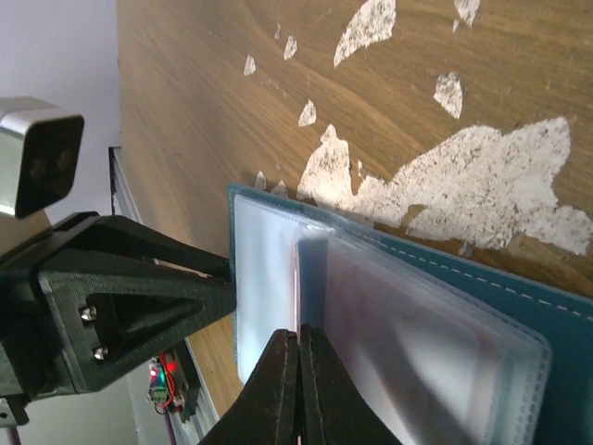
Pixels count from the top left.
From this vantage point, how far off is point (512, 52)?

0.071 metres

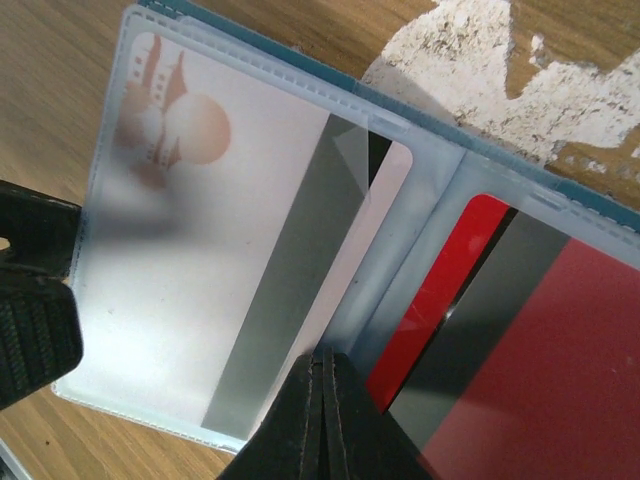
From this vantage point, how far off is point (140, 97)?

0.071 metres

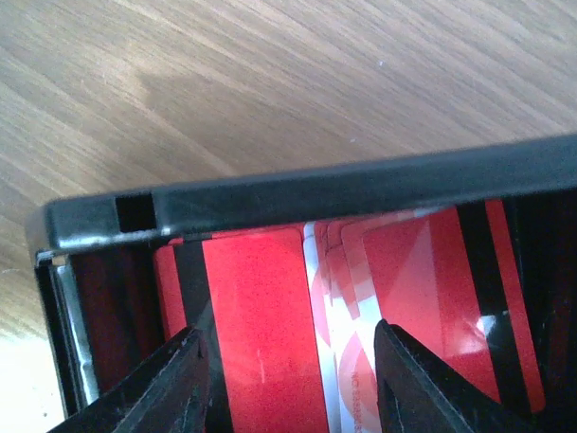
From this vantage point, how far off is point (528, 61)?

0.140 metres

